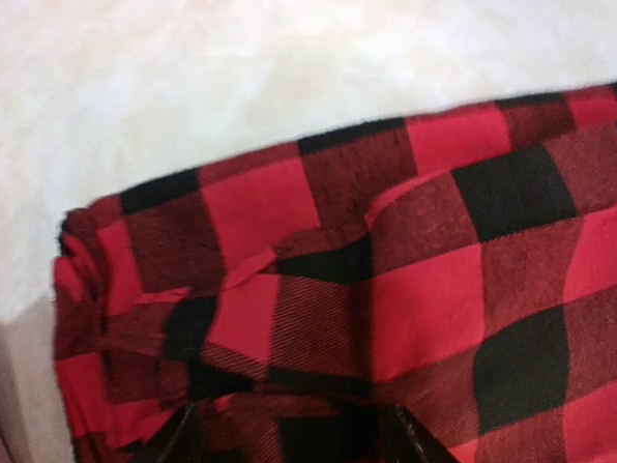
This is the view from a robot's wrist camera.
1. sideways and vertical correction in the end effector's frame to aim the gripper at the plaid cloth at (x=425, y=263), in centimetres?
4.2 centimetres to the right and 3.6 centimetres up
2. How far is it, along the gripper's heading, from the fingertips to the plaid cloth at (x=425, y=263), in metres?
0.032 metres
